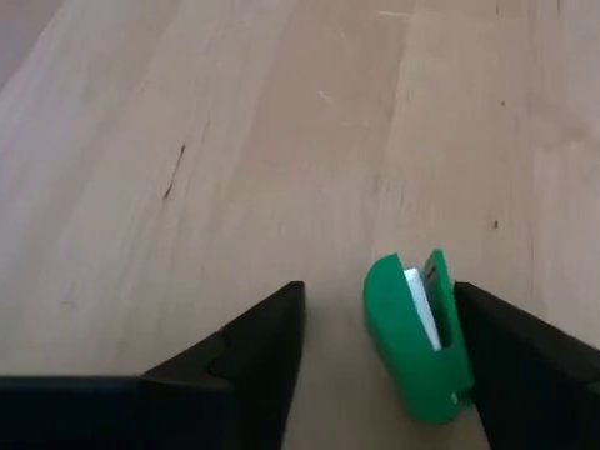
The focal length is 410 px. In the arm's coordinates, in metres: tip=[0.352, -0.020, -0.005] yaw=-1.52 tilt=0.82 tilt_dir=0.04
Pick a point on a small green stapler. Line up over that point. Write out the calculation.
Small green stapler: pixel (415, 336)
Going straight down, the gripper lands at: (377, 299)
Offset right in the image ≈ 0.007 m
Offset up in the image ≈ -0.012 m
Image right, in the arm's axes = (cos(yaw), sin(yaw)) = (cos(-1.52), sin(-1.52)) = (0.051, -0.999)
Image up, in the arm's axes = (-sin(yaw), cos(yaw)) = (0.999, 0.051)
Move = offset right * image right + offset up * image up = 0.007 * (0.051, -0.999) + (-0.012) * (0.999, 0.051) = (-0.012, -0.008) m
New position = tip + move = (0.352, -0.020) + (-0.012, -0.008) = (0.340, -0.028) m
Distance to move = sqrt((-0.012)^2 + (-0.008)^2) = 0.014 m
Lined up before moving (within 0.02 m)? 0.014 < 0.02, so yes
